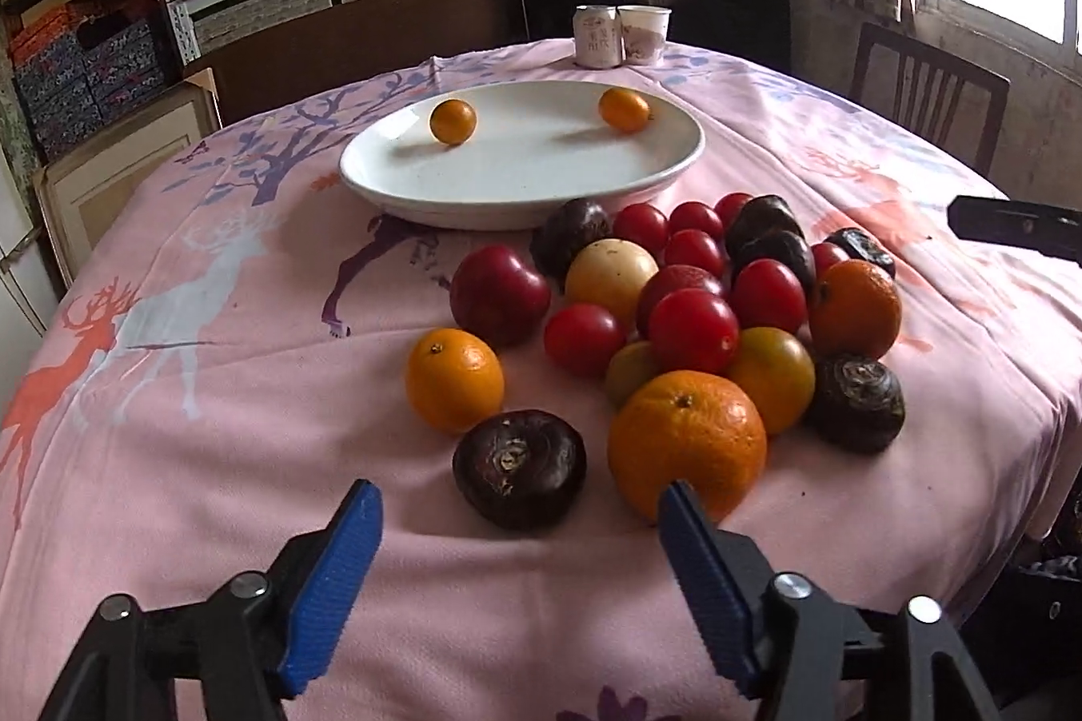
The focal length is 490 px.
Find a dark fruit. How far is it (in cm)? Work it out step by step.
Position in the image: (519, 468)
Opposite edges: (467, 431), (574, 503)
Apparent span = √((574 − 467)² + (503 − 431)²) = 129 px
Real span ≈ 4.0 cm
Distance = focal length × real span ÷ apparent span = 490 × 4.0 ÷ 129 = 15.2 cm
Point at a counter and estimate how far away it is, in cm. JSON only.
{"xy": [207, 447], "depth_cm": 18.2}
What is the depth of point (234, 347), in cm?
23.4
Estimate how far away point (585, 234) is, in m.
0.22
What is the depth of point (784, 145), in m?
0.35
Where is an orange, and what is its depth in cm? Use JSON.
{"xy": [687, 443], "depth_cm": 12.1}
